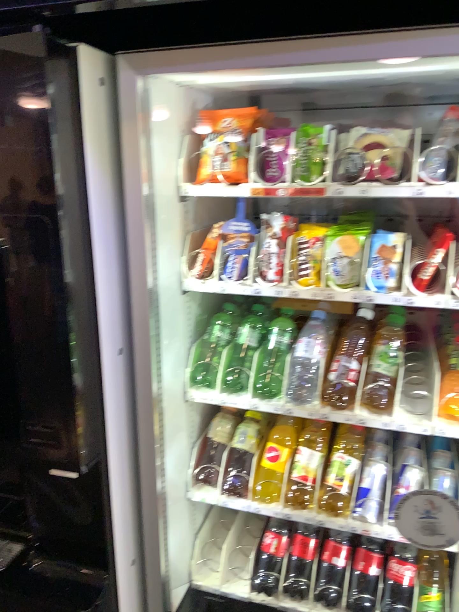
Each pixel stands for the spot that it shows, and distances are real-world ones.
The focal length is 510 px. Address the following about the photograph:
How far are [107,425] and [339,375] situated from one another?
20.5 inches

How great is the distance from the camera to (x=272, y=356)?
1.24 meters

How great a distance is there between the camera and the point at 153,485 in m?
1.12

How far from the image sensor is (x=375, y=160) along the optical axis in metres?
0.83

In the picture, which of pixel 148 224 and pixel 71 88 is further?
pixel 148 224

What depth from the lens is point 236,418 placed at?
1.36m

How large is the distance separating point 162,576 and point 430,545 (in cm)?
61

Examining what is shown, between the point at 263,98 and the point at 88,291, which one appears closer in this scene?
the point at 88,291

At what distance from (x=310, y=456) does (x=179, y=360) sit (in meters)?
0.39

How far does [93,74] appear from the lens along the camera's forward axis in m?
0.90

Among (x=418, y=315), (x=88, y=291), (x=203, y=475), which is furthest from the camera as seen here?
(x=418, y=315)

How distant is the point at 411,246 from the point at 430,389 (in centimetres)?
33

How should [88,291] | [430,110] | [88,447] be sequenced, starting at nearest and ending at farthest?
[88,291] < [88,447] < [430,110]

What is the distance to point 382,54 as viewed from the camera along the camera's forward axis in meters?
0.76

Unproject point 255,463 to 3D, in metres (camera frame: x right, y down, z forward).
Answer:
(0.07, 0.41, 1.26)

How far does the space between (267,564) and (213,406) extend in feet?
1.51

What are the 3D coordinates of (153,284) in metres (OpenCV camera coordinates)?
(-0.17, -0.03, 1.12)

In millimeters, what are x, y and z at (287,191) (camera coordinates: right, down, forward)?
(121, -225, 1062)

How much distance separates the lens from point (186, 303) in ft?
4.02

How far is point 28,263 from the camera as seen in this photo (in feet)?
2.93

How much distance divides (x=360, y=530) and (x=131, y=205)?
2.95 ft

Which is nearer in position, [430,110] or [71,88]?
[71,88]

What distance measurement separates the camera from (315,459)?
1231 millimetres
